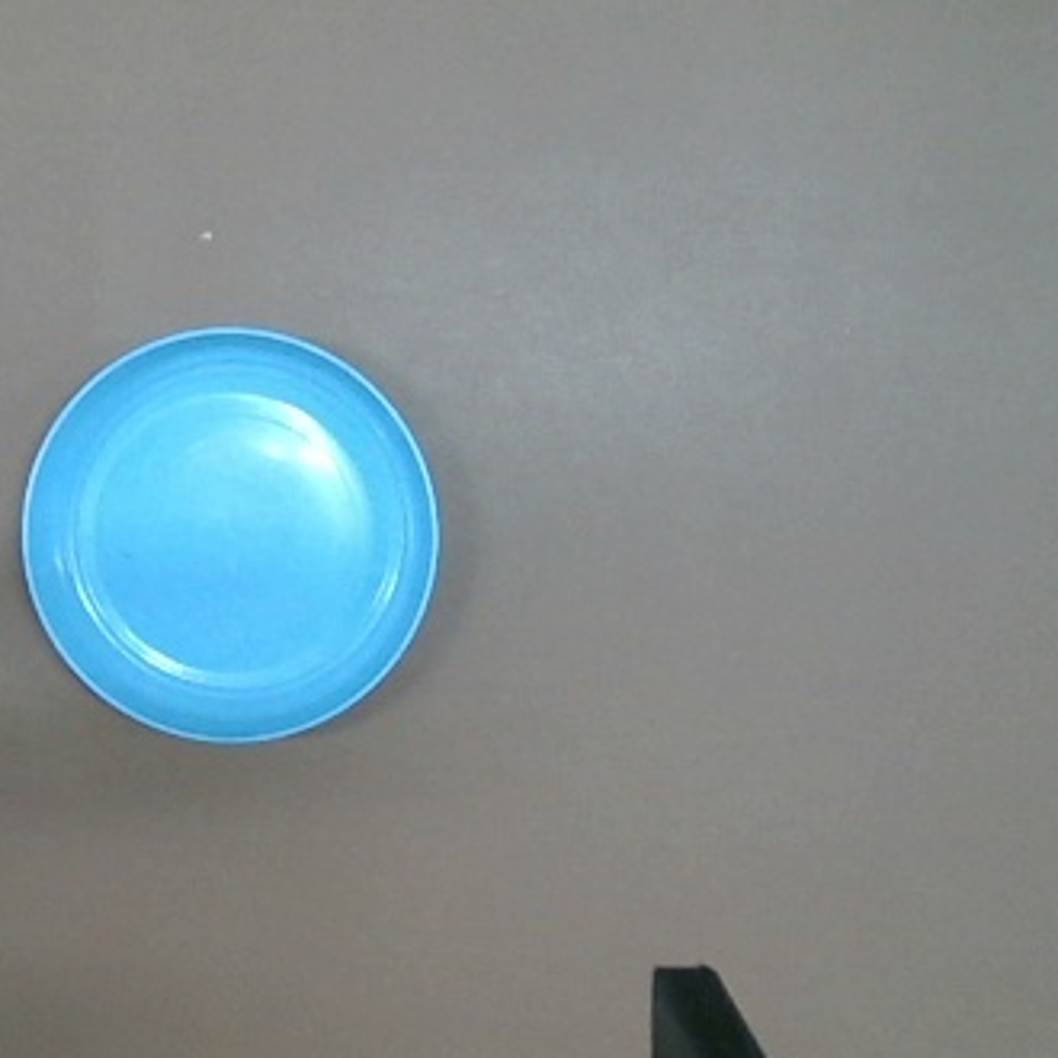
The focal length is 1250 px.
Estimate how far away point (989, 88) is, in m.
0.591
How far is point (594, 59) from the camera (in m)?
0.590
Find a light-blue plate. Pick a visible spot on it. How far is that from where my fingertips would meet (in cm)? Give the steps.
Where the fingertips would meet: pixel (288, 992), depth ≈ 16.4 cm
Light-blue plate: pixel (229, 520), depth ≈ 60.0 cm
Forward = object depth - fingertip depth = 60.0 - 16.4 = 43.6 cm
Right of the fingertips ≈ -5.7 cm
Down from the fingertips ≈ -6.9 cm
Total distance = √(forward² + right² + down²) = √(43.6² + (-5.7)² + (-6.9)²) = 44.5 cm
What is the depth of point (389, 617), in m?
0.594
